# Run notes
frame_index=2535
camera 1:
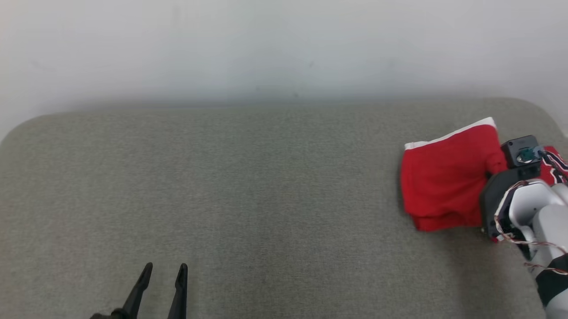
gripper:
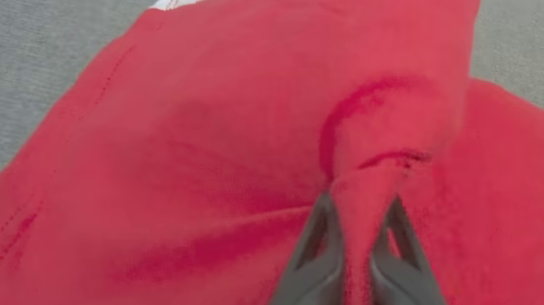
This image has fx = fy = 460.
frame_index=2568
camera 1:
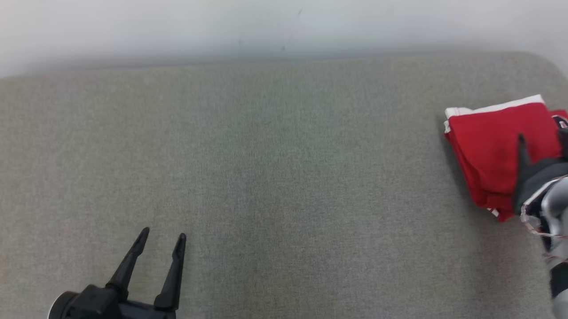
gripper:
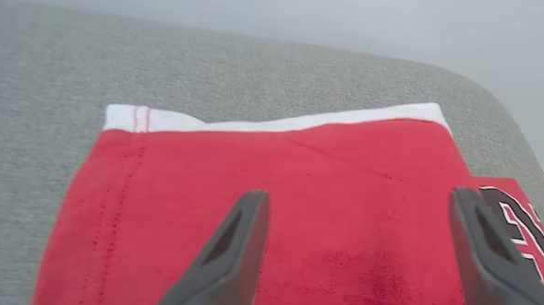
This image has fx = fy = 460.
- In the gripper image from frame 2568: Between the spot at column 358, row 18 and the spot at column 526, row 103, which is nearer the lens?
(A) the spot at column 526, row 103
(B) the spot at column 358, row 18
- (B)
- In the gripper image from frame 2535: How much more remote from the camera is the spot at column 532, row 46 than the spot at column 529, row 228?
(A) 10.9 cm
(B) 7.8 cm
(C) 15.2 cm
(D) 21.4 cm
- (A)
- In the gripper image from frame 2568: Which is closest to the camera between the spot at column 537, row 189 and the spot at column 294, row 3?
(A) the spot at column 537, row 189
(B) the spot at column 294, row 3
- (A)
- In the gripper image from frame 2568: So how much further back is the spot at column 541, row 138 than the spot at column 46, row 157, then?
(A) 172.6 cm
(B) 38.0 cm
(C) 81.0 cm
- (B)
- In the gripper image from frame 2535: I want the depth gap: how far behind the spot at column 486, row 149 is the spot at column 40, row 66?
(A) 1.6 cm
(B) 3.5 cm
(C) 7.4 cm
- (B)
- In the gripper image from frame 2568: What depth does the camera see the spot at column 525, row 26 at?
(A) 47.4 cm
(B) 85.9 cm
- (A)
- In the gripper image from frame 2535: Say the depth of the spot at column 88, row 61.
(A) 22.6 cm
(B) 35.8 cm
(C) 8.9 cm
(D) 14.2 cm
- (A)
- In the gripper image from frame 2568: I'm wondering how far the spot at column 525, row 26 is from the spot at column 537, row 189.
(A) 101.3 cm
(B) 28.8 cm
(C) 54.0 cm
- (B)
